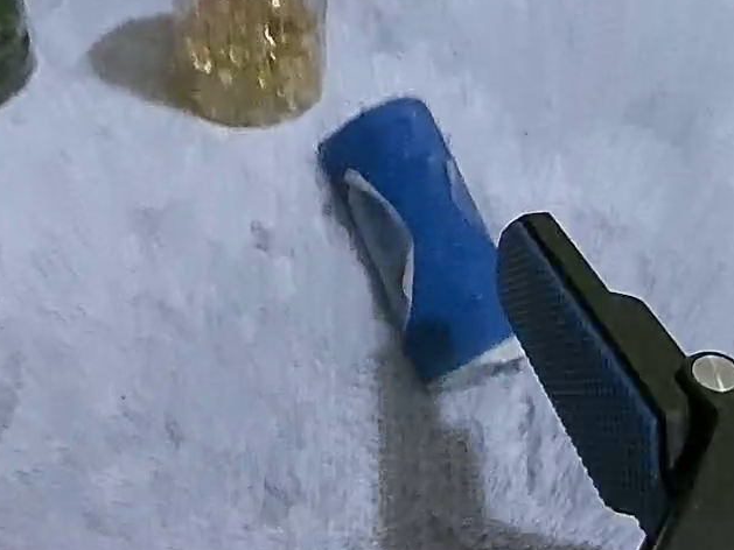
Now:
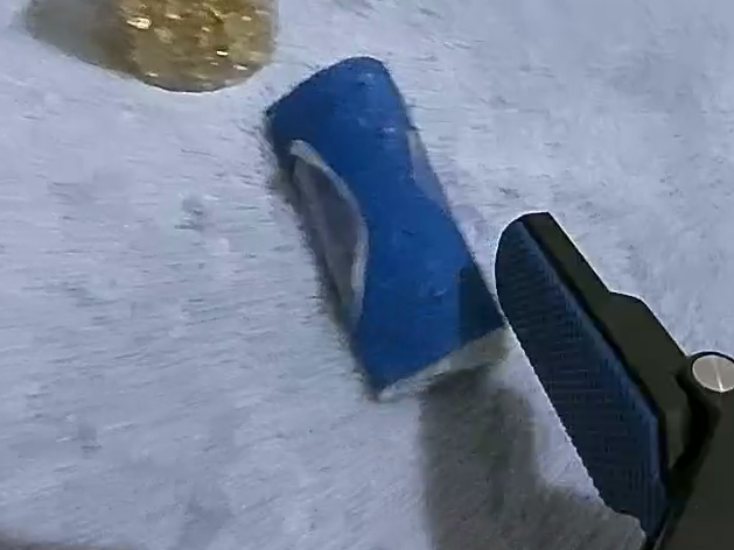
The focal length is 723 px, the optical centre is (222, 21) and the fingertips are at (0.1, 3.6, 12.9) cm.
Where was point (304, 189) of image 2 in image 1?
[356, 213]
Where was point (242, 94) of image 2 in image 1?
[296, 130]
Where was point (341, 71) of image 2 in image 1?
[386, 109]
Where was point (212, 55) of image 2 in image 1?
[269, 94]
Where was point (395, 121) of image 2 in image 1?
[435, 152]
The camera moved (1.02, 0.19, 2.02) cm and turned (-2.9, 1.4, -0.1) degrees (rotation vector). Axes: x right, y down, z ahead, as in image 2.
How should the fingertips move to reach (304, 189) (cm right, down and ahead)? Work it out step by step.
Match in image 1: (356, 213)
Lens distortion: too large to triangulate
Depth by eye ≈ 14.5 cm
Right of the camera = (x - centre x) × depth / focal length = (304 - 222) × 14.5 / 723 = 1.6 cm
Down from the camera = (y - centre y) × depth / focal length = (189 - 21) × 14.5 / 723 = 3.4 cm
Offset = (right, down, depth) - fingertips = (1.6, 3.4, 14.5) - (0.1, 3.6, 12.9) = (1.5, -0.2, 1.6) cm
Would closing now pinch that exact spot? no
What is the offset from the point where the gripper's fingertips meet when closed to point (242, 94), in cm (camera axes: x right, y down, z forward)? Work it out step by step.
Match in image 1: (296, 130)
Lens distortion: small
With the camera's turn undone = (296, 130) rotated by (2.9, -1.4, 0.1) degrees = (278, 93)
Disparity in x = 278 - 242 = 36 px
Pixels from centre = 278 - 222 = 56 px
Depth = (focal length × move right - pixels from centre × move ahead) / disparity = (723 × 1.02 - 56 × 2.02) / 36 = (737.46 - 113.12) / 36 = 624.34 / 36 = 17.3 cm
Right of the camera = (x - centre x) × depth / focal length = (242 - 222) × 17.3 / 723 = 0.5 cm
Down from the camera = (y - centre y) × depth / focal length = (94 - 21) × 17.3 / 723 = 1.7 cm
Offset = (right, down, depth) - fingertips = (0.5, 1.7, 17.3) - (0.1, 3.6, 12.9) = (0.4, -1.9, 4.4) cm
Would closing now pinch that exact spot? no
